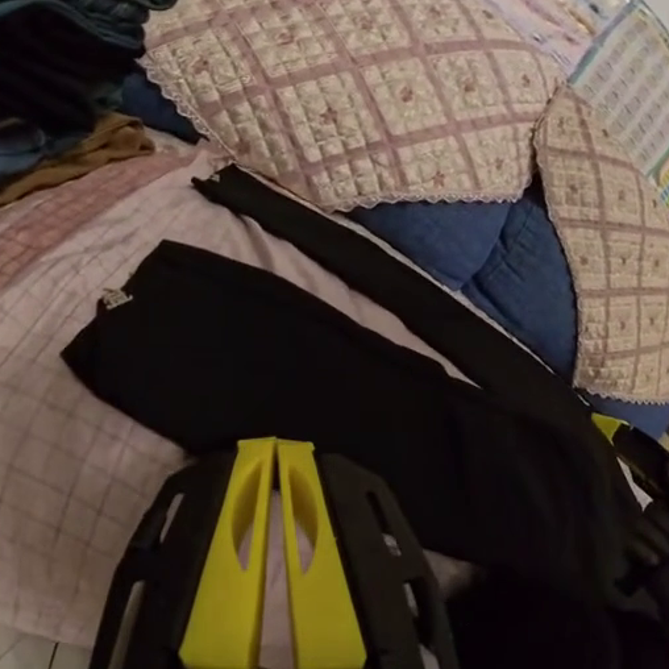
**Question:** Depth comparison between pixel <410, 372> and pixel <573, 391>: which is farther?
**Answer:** Pixel <573, 391>.

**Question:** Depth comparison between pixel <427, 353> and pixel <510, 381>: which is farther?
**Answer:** Pixel <510, 381>.

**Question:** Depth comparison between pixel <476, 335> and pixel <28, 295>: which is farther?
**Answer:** Pixel <476, 335>.

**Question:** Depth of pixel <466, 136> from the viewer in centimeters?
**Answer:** 91.2 cm.

